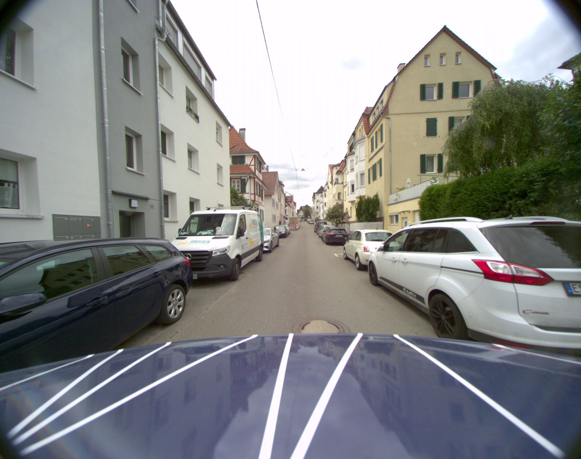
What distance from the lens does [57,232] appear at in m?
4.72

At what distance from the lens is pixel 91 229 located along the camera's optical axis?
548 cm

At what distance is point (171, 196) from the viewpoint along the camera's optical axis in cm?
905

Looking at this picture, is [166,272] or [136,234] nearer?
[166,272]

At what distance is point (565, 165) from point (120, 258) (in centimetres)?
915

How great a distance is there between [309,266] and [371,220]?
1311 cm

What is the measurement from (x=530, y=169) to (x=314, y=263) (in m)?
7.52

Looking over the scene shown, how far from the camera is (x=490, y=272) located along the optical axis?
7.20ft

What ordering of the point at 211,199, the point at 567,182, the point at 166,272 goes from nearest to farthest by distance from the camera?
the point at 166,272, the point at 567,182, the point at 211,199

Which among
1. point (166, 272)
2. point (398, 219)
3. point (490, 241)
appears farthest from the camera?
point (398, 219)

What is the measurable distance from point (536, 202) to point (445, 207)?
362 centimetres

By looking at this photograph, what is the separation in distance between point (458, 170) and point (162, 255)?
1129 centimetres

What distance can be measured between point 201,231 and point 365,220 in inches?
727

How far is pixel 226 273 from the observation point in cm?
552

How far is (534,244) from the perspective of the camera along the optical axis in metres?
2.23

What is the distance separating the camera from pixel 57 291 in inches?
114

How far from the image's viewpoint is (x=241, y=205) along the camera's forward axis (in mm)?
17378

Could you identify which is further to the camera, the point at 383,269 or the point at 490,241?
the point at 383,269

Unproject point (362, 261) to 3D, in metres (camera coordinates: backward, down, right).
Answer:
(-6.95, 1.01, 2.42)

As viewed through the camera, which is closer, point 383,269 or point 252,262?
point 383,269

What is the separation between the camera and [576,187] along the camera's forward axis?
5.07 metres

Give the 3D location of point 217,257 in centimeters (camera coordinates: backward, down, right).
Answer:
(-556, 70, -201)

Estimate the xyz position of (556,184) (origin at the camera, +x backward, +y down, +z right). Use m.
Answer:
(-5.48, -1.28, 7.12)
